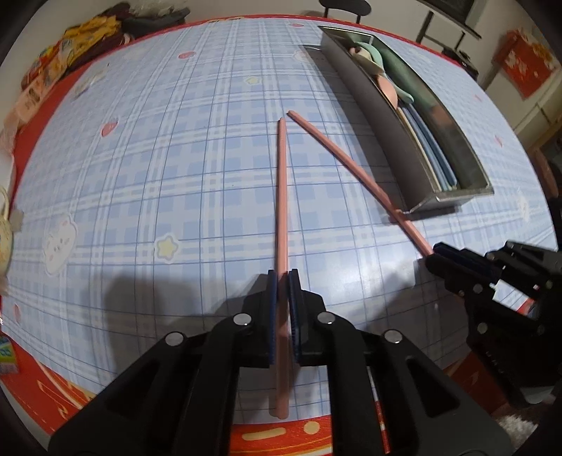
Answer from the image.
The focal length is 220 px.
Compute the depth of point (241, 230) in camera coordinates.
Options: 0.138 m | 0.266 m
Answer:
0.138 m
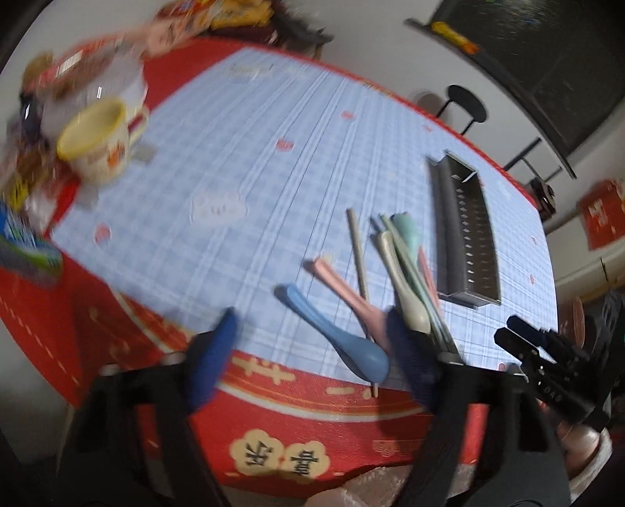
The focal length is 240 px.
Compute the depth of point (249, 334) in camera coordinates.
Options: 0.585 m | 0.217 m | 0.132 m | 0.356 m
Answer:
0.217 m
